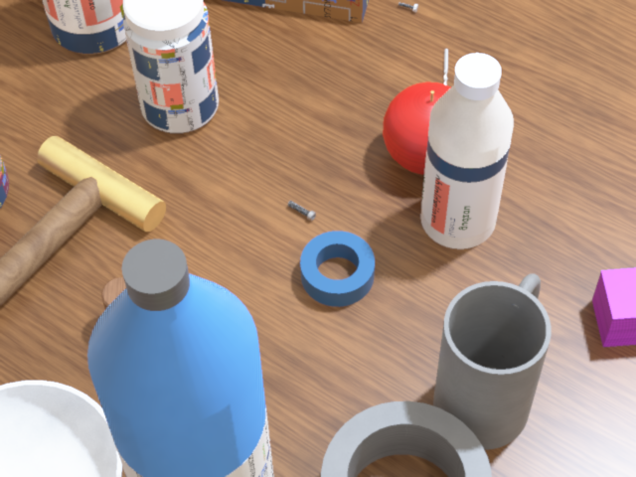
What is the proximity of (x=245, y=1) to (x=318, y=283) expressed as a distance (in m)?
0.307

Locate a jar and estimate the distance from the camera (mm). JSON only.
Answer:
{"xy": [172, 62], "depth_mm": 946}

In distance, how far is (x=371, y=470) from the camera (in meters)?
0.856

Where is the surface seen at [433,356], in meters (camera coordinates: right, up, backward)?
(0.083, -0.085, -0.904)

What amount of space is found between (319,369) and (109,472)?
0.166 m

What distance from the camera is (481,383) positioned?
785mm

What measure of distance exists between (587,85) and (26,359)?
0.504 metres

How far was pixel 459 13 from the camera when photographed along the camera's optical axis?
109.2 cm

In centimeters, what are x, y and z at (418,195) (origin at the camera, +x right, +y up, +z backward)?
(7.9, 3.4, -98.4)

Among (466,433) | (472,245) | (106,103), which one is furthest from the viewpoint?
(106,103)

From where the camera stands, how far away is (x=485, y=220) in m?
0.932

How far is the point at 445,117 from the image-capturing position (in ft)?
2.807

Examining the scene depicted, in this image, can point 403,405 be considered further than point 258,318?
No

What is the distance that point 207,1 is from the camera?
1.105 m

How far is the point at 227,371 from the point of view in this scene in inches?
24.50

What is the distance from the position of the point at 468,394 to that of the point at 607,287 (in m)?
0.152

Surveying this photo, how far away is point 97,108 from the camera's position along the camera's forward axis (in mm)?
1038

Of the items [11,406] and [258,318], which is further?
[258,318]
